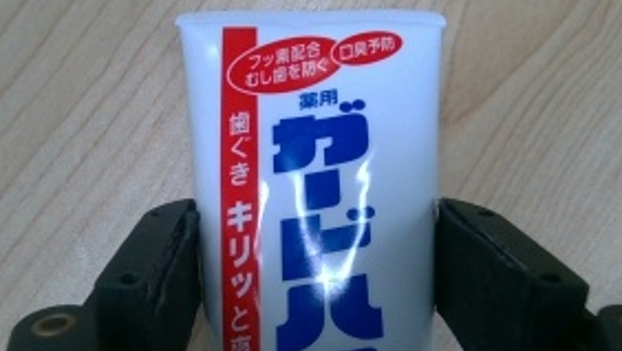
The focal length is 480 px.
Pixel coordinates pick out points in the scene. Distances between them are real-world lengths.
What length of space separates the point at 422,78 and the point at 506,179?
0.035 m

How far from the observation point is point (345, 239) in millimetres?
93

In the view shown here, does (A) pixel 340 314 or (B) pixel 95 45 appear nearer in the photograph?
(A) pixel 340 314

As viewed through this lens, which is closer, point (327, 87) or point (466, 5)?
point (327, 87)

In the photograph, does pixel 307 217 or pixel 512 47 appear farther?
pixel 512 47

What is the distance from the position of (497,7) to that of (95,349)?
117 millimetres

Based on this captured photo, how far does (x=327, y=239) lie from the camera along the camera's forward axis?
0.093 meters

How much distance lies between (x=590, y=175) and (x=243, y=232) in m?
0.087

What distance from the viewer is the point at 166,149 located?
0.376 feet

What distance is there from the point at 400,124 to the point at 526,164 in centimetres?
3.9

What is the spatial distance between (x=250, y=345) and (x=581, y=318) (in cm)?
5.3

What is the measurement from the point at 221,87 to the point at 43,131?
0.049 meters

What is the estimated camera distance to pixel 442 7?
0.123 meters

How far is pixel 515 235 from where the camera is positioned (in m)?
0.080

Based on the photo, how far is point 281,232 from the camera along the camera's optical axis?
9.2 centimetres

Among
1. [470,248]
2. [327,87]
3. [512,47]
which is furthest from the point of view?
[512,47]

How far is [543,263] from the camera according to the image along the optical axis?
7.2 centimetres

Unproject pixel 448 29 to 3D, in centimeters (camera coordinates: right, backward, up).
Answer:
(3.3, -12.3, 3.5)

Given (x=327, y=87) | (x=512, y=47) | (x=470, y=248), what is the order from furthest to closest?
(x=512, y=47)
(x=327, y=87)
(x=470, y=248)

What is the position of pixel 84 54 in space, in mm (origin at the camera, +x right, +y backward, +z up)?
(-56, -115, 30)

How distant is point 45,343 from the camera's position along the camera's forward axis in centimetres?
5.7

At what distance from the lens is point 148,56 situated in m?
0.116

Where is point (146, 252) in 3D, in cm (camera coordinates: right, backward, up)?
(-2.6, -7.3, -1.2)
